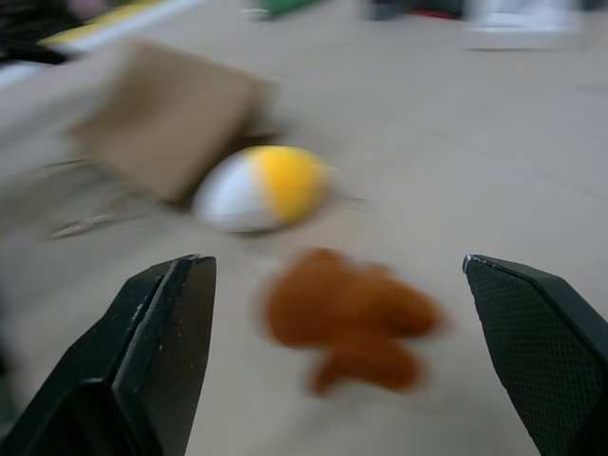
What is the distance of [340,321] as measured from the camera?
0.18 metres

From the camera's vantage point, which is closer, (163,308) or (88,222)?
(163,308)

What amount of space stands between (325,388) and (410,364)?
0.149 ft

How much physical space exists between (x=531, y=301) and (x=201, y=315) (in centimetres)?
6.9

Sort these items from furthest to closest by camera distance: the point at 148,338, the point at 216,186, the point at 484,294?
1. the point at 216,186
2. the point at 484,294
3. the point at 148,338

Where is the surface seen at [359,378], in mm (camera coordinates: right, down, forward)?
(28, 71, 174)

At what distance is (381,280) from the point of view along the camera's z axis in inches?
7.64

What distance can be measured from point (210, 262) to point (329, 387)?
120 mm

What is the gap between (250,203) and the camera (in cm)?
26.1

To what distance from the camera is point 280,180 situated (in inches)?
10.12

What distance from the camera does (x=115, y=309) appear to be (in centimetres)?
6.6

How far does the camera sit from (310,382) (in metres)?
0.19

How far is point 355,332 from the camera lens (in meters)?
0.18

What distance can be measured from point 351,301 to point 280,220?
4.13 inches

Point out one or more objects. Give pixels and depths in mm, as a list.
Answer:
- egg [257, 185]: 259 mm
- brown toy [351, 318]: 182 mm

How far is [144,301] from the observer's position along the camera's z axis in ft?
0.22

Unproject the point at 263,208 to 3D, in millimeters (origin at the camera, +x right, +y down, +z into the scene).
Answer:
(-25, -13, 261)

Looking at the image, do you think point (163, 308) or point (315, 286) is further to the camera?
point (315, 286)
